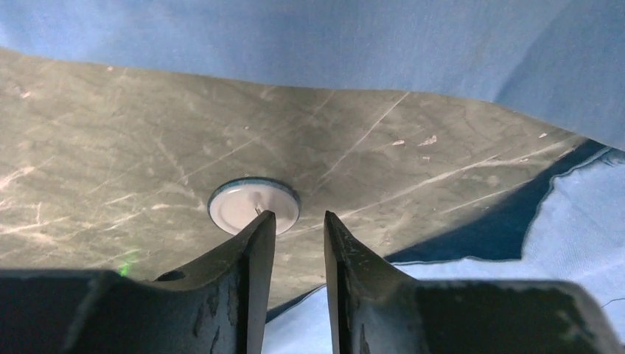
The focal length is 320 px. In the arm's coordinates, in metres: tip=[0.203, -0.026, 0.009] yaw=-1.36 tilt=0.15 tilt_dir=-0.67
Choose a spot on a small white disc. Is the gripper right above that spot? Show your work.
Small white disc: at (253, 203)
Where the gripper would land: (297, 207)
Offset right in the picture ~ -0.020 m
Offset up in the picture ~ 0.005 m
Picture right, in the arm's axes = (cos(yaw), sin(yaw)) = (cos(-1.36), sin(-1.36)) = (0.209, -0.978)
Picture up, in the arm's axes = (-sin(yaw), cos(yaw)) = (0.978, 0.209)
Move = offset right * picture right + offset up * picture up = -0.020 * (0.209, -0.978) + 0.005 * (0.978, 0.209) = (0.001, 0.021) m
Target = tip + move = (0.203, -0.026) + (0.001, 0.021) = (0.204, -0.005) m
Distance to move = sqrt(0.001**2 + 0.021**2) = 0.021 m
Lined up (within 0.02 m)? 0.021 >= 0.02, so no
